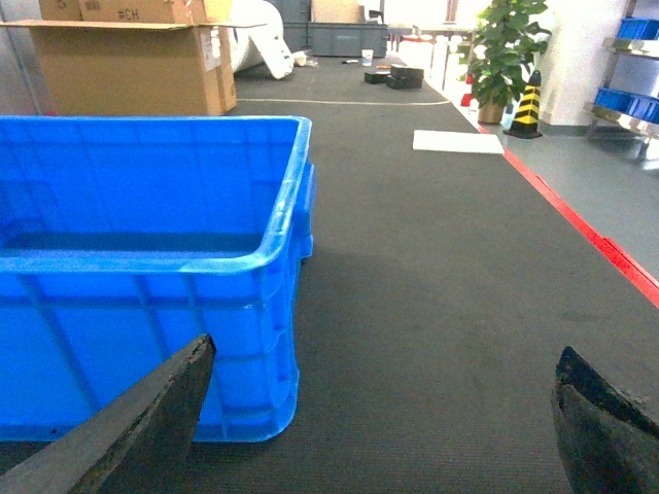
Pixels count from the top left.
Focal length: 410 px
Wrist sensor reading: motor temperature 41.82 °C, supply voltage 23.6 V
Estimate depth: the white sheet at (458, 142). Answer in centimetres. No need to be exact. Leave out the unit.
103
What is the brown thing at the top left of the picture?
A cardboard box
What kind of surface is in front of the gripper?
A flat, dark grey surface
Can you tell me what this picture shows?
Between two dark gripper fingers, a blue plastic bin sits on a dark grey surface, with cardboard boxes, a plant and a striped cone further back.
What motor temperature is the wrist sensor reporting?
41.82 °C
